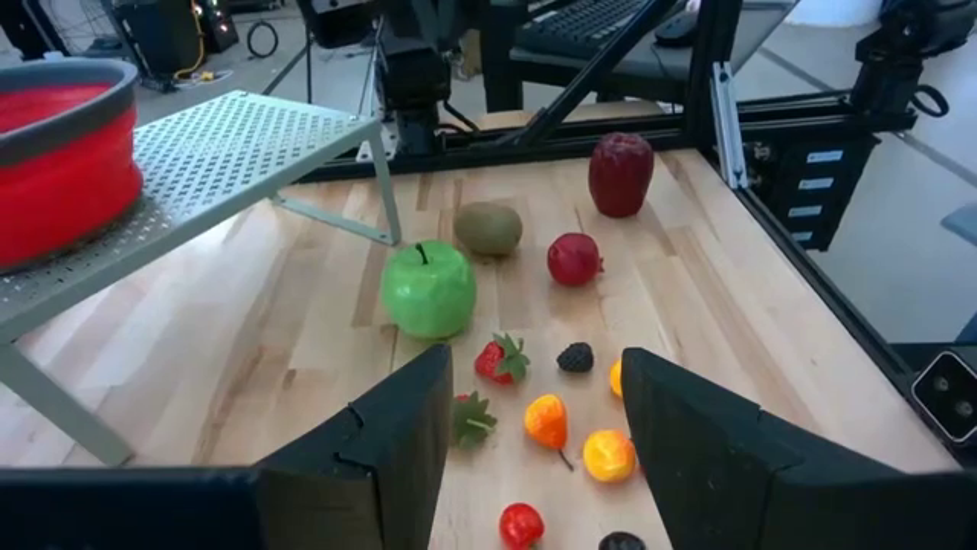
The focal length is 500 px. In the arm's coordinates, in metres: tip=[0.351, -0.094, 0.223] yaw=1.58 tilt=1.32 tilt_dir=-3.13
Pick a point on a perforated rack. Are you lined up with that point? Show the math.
Perforated rack: at (231, 145)
Going straight down, the gripper lands: below the picture
Error right in the picture: about -0.234 m
Error up in the picture: about 0.328 m
Picture right, in the arm's axes = (cos(yaw), sin(yaw)) = (cos(1.58), sin(1.58)) = (-0.009, 1.000)
Picture up, in the arm's axes = (-sin(yaw), cos(yaw)) = (-1.000, -0.009)
Move = error right * picture right + error up * picture up = -0.234 * (-0.009, 1.000) + 0.328 * (-1.000, -0.009) = (-0.326, -0.237) m
Target = tip + move = (0.351, -0.094) + (-0.326, -0.237) = (0.025, -0.331) m
Distance to move = sqrt((-0.326)^2 + (-0.237)^2) = 0.403 m
Lined up (within 0.02 m)? 0.403 >= 0.02, so no
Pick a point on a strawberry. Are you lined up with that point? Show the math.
Strawberry: at (499, 362)
Going straight down, the gripper lands: below the picture
Error right in the picture: about -0.011 m
Error up in the picture: about 0.185 m
Picture right, in the arm's axes = (cos(yaw), sin(yaw)) = (cos(1.58), sin(1.58)) = (-0.009, 1.000)
Picture up, in the arm's axes = (-sin(yaw), cos(yaw)) = (-1.000, -0.009)
Move = error right * picture right + error up * picture up = -0.011 * (-0.009, 1.000) + 0.185 * (-1.000, -0.009) = (-0.185, -0.013) m
Target = tip + move = (0.351, -0.094) + (-0.185, -0.013) = (0.166, -0.107) m
Distance to move = sqrt((-0.185)^2 + (-0.013)^2) = 0.185 m
Lined up (within 0.02 m)? 0.185 >= 0.02, so no
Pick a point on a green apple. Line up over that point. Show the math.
Green apple: at (429, 287)
Going straight down, the gripper lands: below the picture
Error right in the picture: about -0.063 m
Error up in the picture: about 0.228 m
Picture right, in the arm's axes = (cos(yaw), sin(yaw)) = (cos(1.58), sin(1.58)) = (-0.009, 1.000)
Picture up, in the arm's axes = (-sin(yaw), cos(yaw)) = (-1.000, -0.009)
Move = error right * picture right + error up * picture up = -0.063 * (-0.009, 1.000) + 0.228 * (-1.000, -0.009) = (-0.227, -0.065) m
Target = tip + move = (0.351, -0.094) + (-0.227, -0.065) = (0.124, -0.159) m
Distance to move = sqrt((-0.227)^2 + (-0.065)^2) = 0.236 m
Already lined up (within 0.02 m)? 0.236 >= 0.02, so no
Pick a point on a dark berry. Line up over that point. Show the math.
Dark berry: at (576, 359)
Going straight down, the gripper lands: below the picture
Error right in the picture: about 0.045 m
Error up in the picture: about 0.190 m
Picture right, in the arm's axes = (cos(yaw), sin(yaw)) = (cos(1.58), sin(1.58)) = (-0.009, 1.000)
Picture up, in the arm's axes = (-sin(yaw), cos(yaw)) = (-1.000, -0.009)
Move = error right * picture right + error up * picture up = 0.045 * (-0.009, 1.000) + 0.190 * (-1.000, -0.009) = (-0.190, 0.043) m
Target = tip + move = (0.351, -0.094) + (-0.190, 0.043) = (0.161, -0.051) m
Distance to move = sqrt((-0.190)^2 + 0.043^2) = 0.195 m
Already lined up (within 0.02 m)? 0.195 >= 0.02, so no
